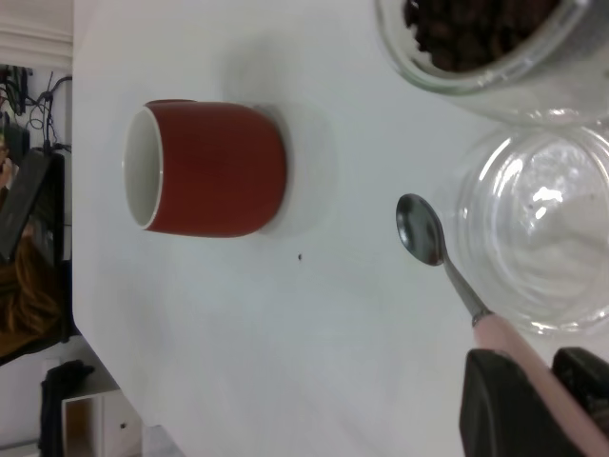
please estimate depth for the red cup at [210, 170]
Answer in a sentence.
From where the picture was taken, the red cup at [210, 170] is about 35.4 centimetres away.
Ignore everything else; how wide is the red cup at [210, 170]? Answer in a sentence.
The red cup at [210, 170] is approximately 11.4 centimetres in width.
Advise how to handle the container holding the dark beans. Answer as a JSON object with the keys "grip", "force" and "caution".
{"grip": "around the outer sides", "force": "gentle but firm", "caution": "keep it upright so the beans do not spill, and avoid knocking the glass"}
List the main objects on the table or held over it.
Red cup, spoon, jar of dark beans, clear round glass or plastic item
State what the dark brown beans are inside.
A clear glass jar
